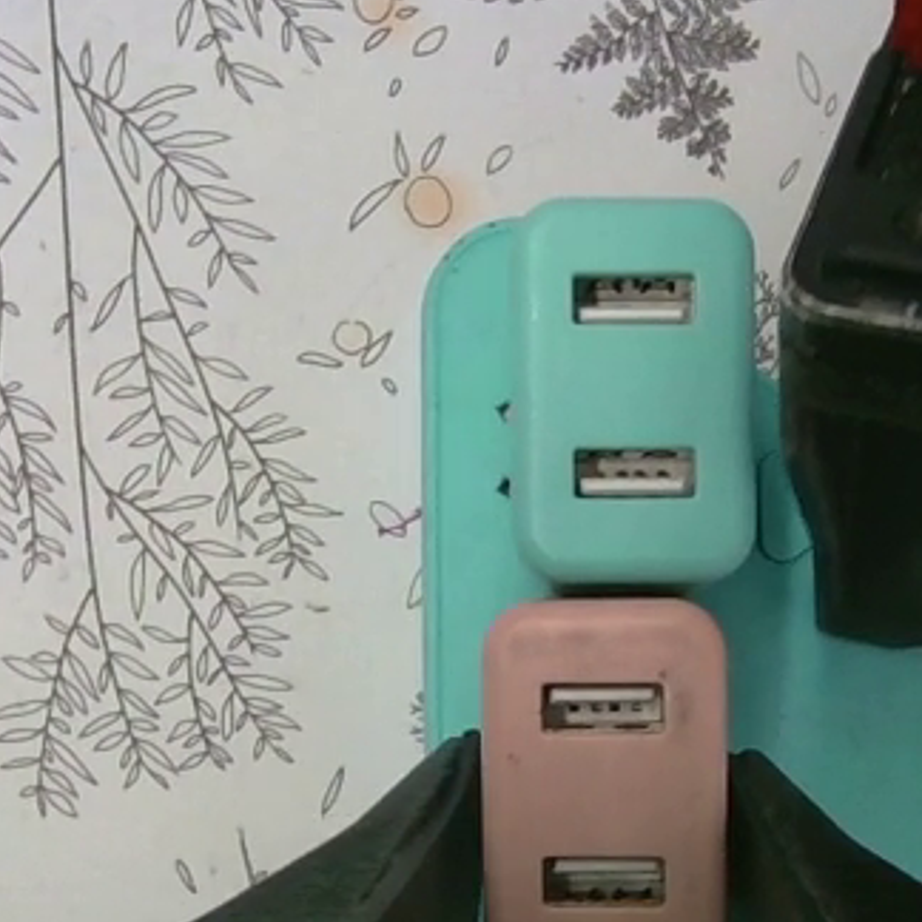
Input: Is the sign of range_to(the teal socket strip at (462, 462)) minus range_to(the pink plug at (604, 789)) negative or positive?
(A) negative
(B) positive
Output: (B)
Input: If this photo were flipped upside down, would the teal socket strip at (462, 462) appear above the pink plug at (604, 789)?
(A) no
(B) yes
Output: (A)
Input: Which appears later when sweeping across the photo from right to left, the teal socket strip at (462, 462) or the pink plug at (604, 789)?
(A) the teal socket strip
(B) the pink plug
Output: (A)
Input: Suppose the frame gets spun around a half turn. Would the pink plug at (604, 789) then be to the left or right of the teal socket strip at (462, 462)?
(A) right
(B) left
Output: (B)
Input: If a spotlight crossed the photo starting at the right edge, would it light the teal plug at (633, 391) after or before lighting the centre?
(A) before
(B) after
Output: (A)
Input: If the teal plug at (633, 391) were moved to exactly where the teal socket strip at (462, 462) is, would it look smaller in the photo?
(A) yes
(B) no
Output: (A)
